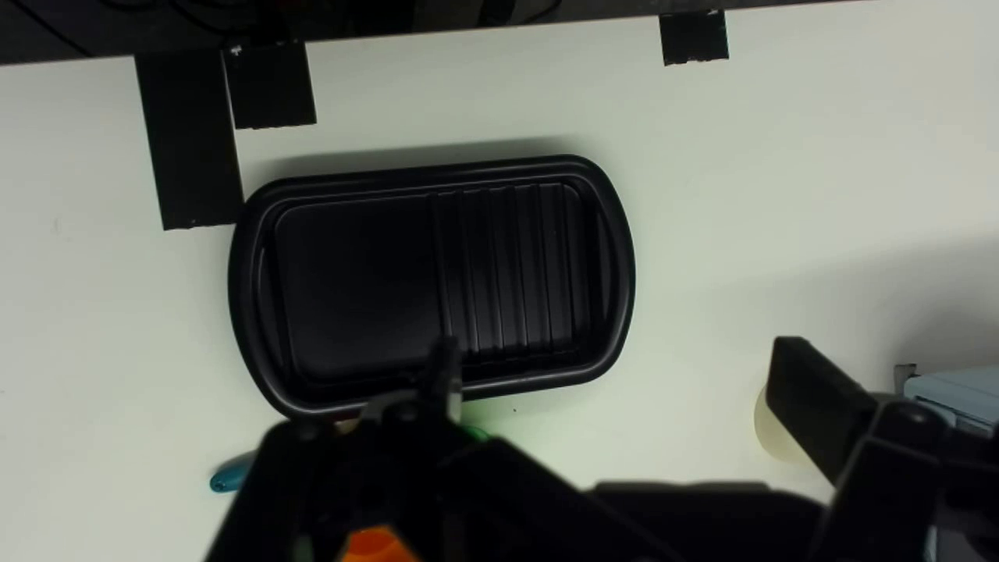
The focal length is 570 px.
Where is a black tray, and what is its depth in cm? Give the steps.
Location: (359, 282)
Edge pixels: (229, 304), (635, 271)
Size in the image = sqrt((635 - 229)^2 + (304 - 271)^2) = 407 px
Physical size ≈ 26.4 cm
Depth = focal length * physical size / size in the image = 570 * 26.4 / 407 = 37.0 cm
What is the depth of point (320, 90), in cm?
36.3
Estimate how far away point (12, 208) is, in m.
0.341
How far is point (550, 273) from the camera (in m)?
0.400
